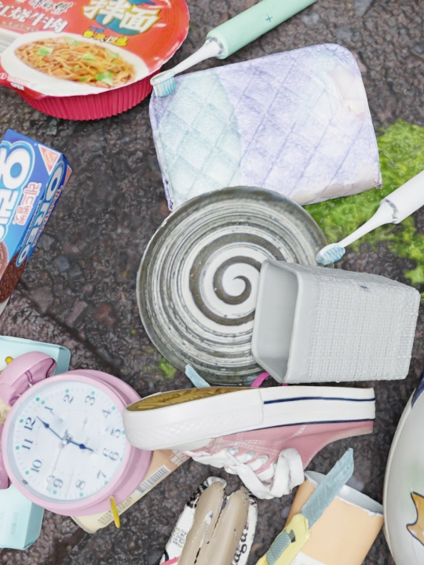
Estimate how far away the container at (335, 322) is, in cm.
60.5
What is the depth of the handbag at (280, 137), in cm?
65.3
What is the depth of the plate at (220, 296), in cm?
63.7
